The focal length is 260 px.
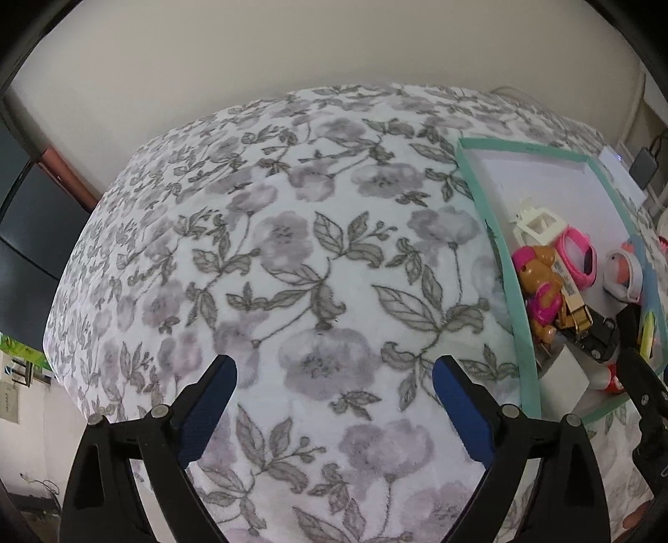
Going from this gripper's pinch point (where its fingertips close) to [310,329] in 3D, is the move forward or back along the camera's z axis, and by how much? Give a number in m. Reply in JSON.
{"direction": "forward", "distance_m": 0.076}

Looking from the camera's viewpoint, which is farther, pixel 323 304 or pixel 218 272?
pixel 218 272

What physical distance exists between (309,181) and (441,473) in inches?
12.27

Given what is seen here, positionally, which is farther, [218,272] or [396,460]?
[218,272]

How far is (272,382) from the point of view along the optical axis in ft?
0.636

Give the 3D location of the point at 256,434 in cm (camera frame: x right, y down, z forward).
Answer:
(-6.2, 11.9, 17.7)

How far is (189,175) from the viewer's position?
0.361m

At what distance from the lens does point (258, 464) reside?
165mm

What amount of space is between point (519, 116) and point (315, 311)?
0.453 metres

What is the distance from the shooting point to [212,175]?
0.338 m

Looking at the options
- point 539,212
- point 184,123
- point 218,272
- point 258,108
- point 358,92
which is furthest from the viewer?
point 184,123

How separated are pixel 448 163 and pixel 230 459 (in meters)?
0.374

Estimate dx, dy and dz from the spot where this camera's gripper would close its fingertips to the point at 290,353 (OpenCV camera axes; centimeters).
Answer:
(-3.4, 1.9, 7.1)

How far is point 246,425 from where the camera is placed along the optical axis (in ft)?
0.594

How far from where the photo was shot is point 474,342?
174 mm

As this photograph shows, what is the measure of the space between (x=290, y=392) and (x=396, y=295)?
0.115m

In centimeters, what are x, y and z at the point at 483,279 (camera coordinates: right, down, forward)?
(12.8, -0.7, 19.2)

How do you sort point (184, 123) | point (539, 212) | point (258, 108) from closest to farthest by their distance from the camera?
point (539, 212) < point (258, 108) < point (184, 123)

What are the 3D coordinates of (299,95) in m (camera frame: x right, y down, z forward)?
(-0.066, -0.378, 0.400)

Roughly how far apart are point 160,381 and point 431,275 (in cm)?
28.7

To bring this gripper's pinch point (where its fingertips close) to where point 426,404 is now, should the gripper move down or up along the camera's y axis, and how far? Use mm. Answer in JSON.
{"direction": "down", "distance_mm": 51}

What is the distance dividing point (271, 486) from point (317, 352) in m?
0.121

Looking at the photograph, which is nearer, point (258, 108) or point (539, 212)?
point (539, 212)

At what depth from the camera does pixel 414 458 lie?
0.148 metres

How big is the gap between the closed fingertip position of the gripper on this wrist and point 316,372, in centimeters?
6.9

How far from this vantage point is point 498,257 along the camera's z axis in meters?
0.192

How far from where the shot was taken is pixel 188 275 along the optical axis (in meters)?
0.261
